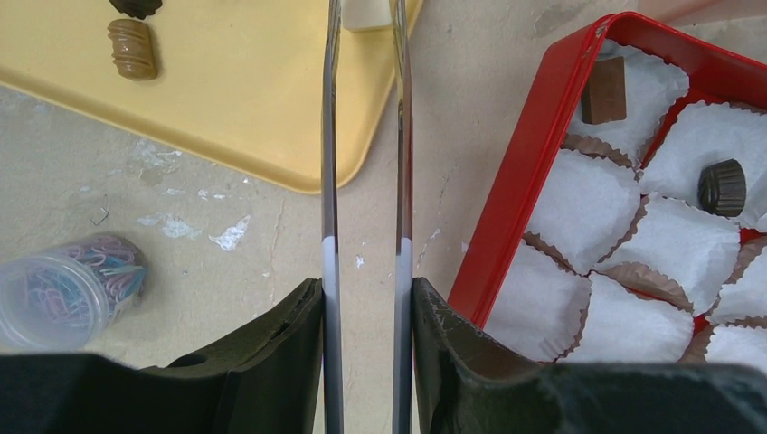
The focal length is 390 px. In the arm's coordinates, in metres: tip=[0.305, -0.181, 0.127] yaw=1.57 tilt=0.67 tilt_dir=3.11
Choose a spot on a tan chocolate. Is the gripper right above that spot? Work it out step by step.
Tan chocolate: at (128, 31)
Where the gripper would land: (373, 231)
Offset right in the image ≈ -0.136 m
Offset up in the image ≈ 0.119 m
Image right, in the arm's axes = (cos(yaw), sin(yaw)) = (cos(1.57), sin(1.57)) = (0.001, 1.000)
Image up, in the arm's axes = (-sin(yaw), cos(yaw)) = (-1.000, 0.001)
Move = offset right · image right + offset up · image up = -0.136 · (0.001, 1.000) + 0.119 · (-1.000, 0.001) = (-0.119, -0.136) m
New position = tip + move = (0.305, -0.181) + (-0.119, -0.136) = (0.186, -0.317) m
Length of the move = √((-0.119)² + (-0.136)²) = 0.181 m
Lined up (within 0.02 m)? 0.181 ≥ 0.02, so no
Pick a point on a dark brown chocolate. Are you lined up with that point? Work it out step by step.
Dark brown chocolate: at (602, 99)
Where the gripper would land: (373, 231)
Offset right in the image ≈ 0.136 m
Offset up in the image ≈ 0.083 m
Image right, in the arm's axes = (cos(yaw), sin(yaw)) = (cos(1.57), sin(1.57)) = (0.001, 1.000)
Image up, in the arm's axes = (-sin(yaw), cos(yaw)) = (-1.000, 0.001)
Move = offset right · image right + offset up · image up = 0.136 · (0.001, 1.000) + 0.083 · (-1.000, 0.001) = (-0.083, 0.136) m
New position = tip + move = (0.305, -0.181) + (-0.083, 0.136) = (0.222, -0.045) m
Length of the move = √((-0.083)² + 0.136²) = 0.159 m
Lined up (within 0.02 m)? 0.159 ≥ 0.02, so no
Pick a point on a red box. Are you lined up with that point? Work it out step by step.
Red box: at (728, 77)
Where the gripper would land: (373, 231)
Offset right in the image ≈ 0.190 m
Offset up in the image ≈ 0.092 m
Image right, in the arm's axes = (cos(yaw), sin(yaw)) = (cos(1.57), sin(1.57)) = (0.001, 1.000)
Image up, in the arm's axes = (-sin(yaw), cos(yaw)) = (-1.000, 0.001)
Move = offset right · image right + offset up · image up = 0.190 · (0.001, 1.000) + 0.092 · (-1.000, 0.001) = (-0.092, 0.190) m
New position = tip + move = (0.305, -0.181) + (-0.092, 0.190) = (0.213, 0.009) m
Length of the move = √((-0.092)² + 0.190²) = 0.211 m
Lined up (within 0.02 m)? 0.211 ≥ 0.02, so no
